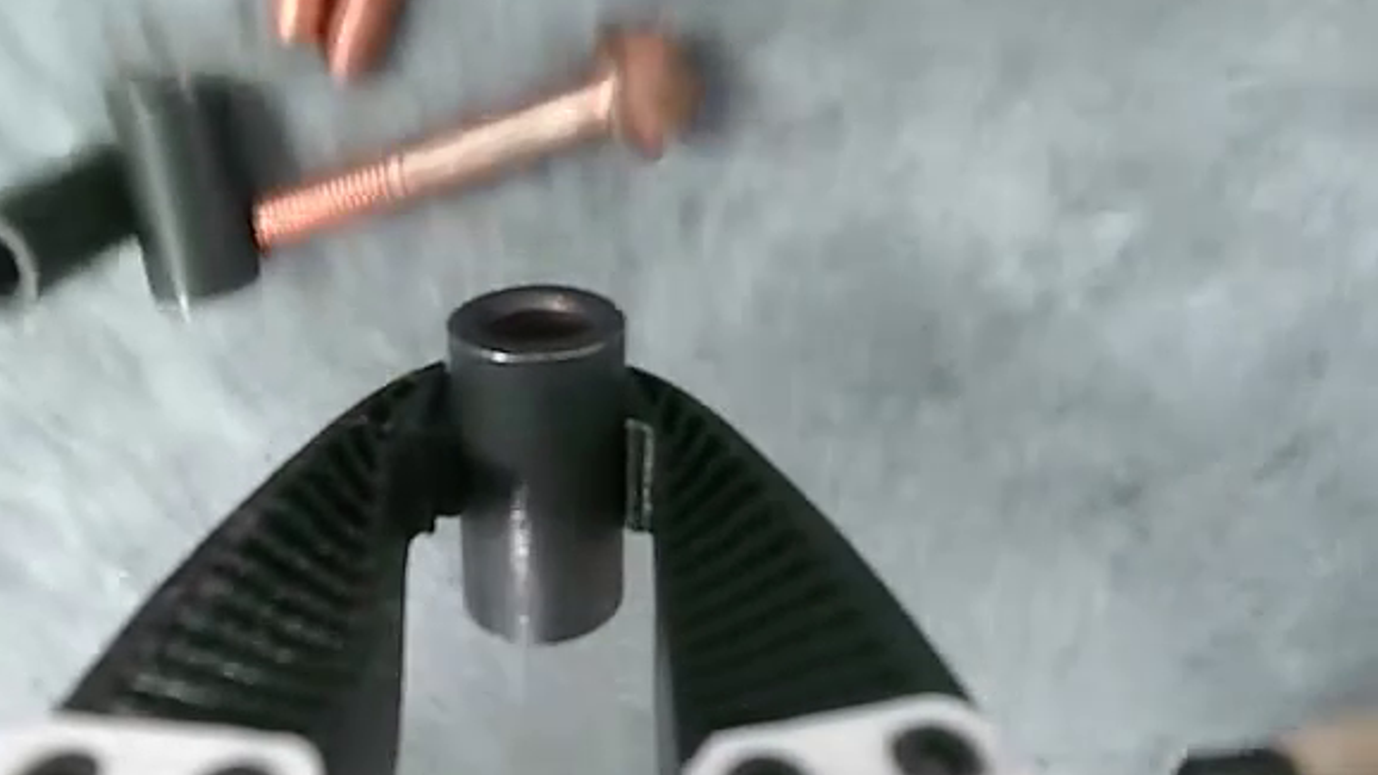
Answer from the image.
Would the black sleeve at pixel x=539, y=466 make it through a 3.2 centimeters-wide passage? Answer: yes
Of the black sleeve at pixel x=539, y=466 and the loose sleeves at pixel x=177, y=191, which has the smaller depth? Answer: The black sleeve is in front.
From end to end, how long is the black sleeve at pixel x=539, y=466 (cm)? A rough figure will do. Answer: It comes to about 4 centimeters.
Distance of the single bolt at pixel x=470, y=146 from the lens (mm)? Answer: It's roughly 157 millimeters from the lens.
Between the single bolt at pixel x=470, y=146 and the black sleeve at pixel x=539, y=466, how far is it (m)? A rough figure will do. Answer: Around 0.05 meters.
